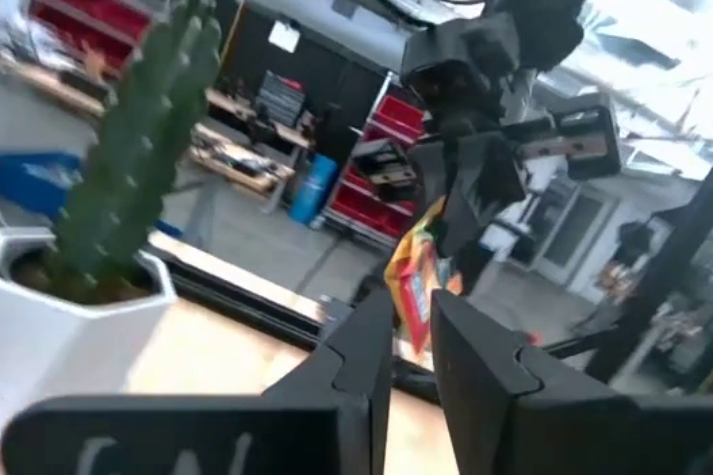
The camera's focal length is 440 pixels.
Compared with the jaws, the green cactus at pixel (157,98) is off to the left.
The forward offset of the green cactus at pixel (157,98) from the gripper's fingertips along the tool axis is 21.6 cm.
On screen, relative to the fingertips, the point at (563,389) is lower.
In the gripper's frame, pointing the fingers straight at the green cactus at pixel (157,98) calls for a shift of 15.9 cm left and 4.2 cm up.
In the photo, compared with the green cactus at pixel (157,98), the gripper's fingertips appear lower.
